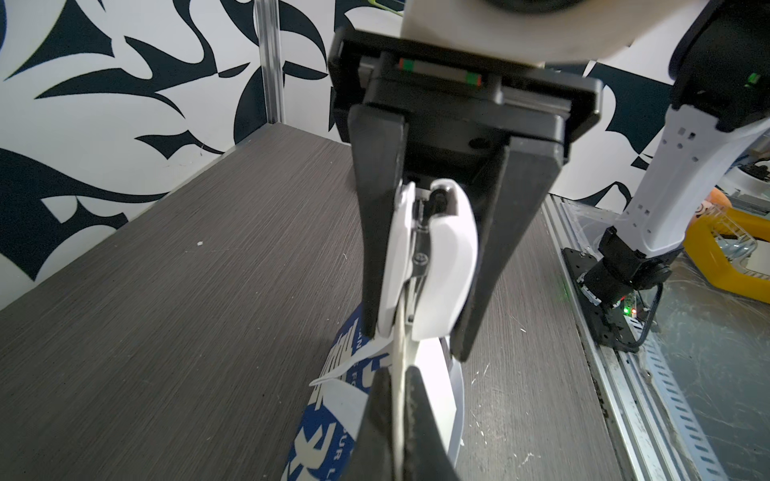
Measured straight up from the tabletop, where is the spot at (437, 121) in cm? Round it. 30 cm
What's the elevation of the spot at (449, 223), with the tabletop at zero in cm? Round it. 29 cm
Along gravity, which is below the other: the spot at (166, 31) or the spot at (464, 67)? The spot at (166, 31)
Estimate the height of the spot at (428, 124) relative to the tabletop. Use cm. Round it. 30 cm
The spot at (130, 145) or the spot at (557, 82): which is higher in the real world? The spot at (557, 82)
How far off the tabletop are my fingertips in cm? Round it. 24 cm
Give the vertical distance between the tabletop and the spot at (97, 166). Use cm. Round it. 7 cm
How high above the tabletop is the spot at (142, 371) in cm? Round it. 0 cm
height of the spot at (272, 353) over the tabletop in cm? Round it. 0 cm
